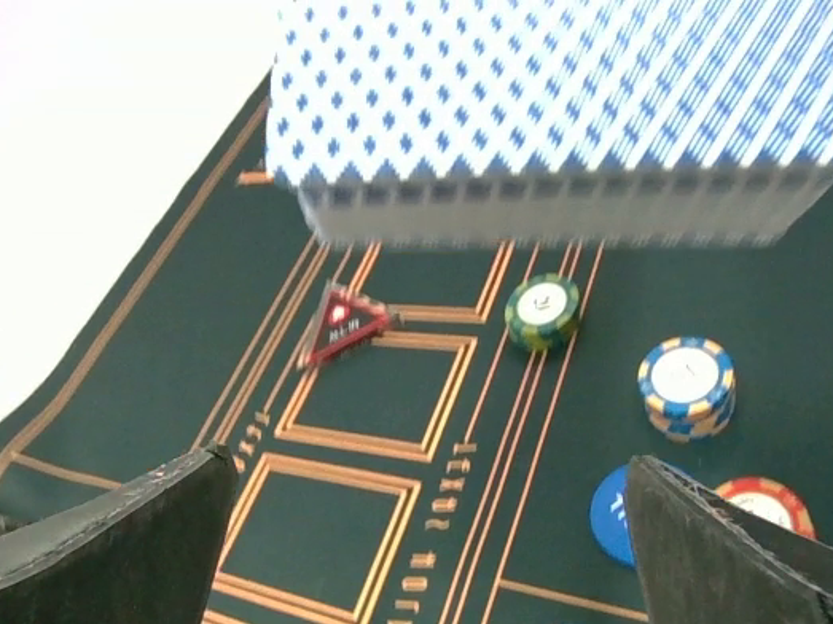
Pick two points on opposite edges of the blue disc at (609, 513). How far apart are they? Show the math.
Actual span ~ 3.7 cm
Edge pixels: (606, 476), (613, 558)
Span in the image = sqrt((613 - 606)**2 + (558 - 476)**2) = 82 px
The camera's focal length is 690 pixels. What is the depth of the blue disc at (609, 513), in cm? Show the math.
Depth = focal length * actual span / span in the image = 690 * 3.7 / 82 = 31.1 cm
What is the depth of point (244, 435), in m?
0.417
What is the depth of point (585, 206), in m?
0.078
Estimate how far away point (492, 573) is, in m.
0.310
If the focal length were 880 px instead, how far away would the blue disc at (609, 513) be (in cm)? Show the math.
Depth = focal length * actual span / span in the image = 880 * 3.7 / 82 = 39.7 cm
